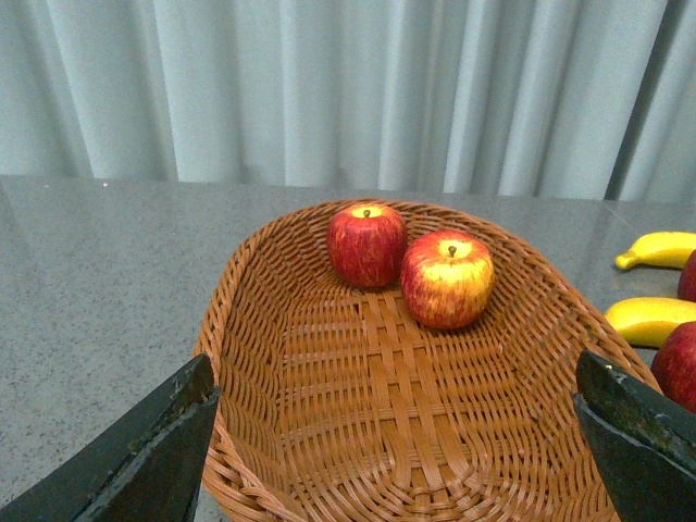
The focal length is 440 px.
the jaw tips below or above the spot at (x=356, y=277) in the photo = below
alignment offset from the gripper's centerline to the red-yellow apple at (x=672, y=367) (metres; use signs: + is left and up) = -0.191, -0.116
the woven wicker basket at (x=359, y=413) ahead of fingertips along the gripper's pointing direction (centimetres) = 10.8
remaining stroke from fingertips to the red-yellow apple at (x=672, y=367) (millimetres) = 120
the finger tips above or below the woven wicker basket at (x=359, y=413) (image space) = above
